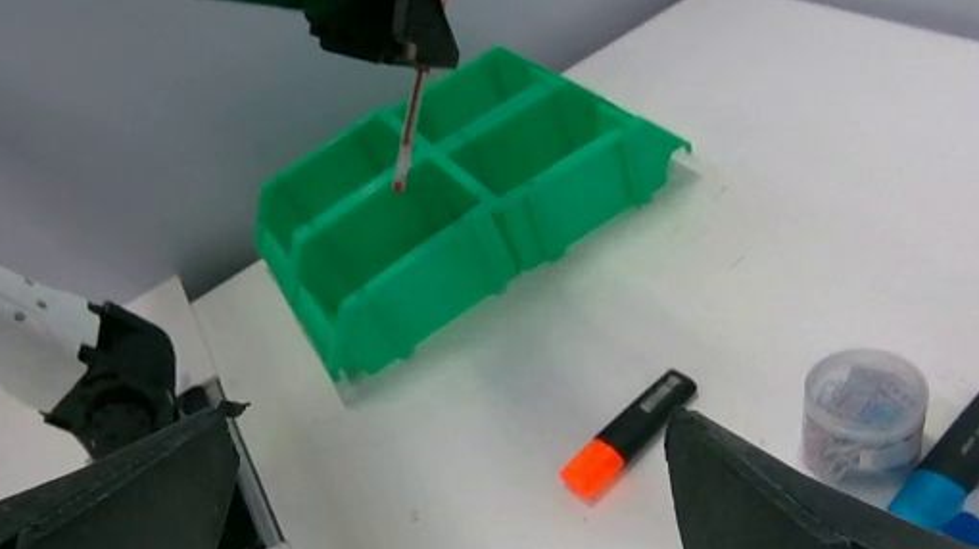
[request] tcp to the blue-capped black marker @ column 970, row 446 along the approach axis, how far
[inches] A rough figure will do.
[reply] 5 inches
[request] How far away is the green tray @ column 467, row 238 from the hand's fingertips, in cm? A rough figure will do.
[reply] 42 centimeters
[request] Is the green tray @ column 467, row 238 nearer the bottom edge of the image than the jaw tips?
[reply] no
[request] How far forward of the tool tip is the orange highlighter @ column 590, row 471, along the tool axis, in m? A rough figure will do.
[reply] 0.15 meters
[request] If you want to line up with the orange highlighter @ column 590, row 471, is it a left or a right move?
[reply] right
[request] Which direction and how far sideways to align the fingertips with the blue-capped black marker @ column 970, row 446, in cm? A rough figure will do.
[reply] right 26 centimeters
